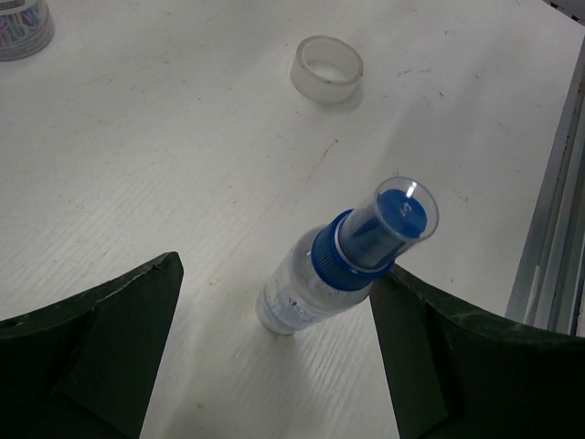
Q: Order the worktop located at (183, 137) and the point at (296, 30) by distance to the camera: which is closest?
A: the worktop located at (183, 137)
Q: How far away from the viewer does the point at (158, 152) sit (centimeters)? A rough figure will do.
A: about 22cm
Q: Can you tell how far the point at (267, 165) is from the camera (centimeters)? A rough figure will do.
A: about 23cm
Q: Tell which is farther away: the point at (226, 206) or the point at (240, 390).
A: the point at (226, 206)
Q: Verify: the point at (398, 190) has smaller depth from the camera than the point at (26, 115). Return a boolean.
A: true
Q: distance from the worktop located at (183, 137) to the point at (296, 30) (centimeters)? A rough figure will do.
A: about 14cm
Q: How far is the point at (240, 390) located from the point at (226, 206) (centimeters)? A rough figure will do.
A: about 10cm
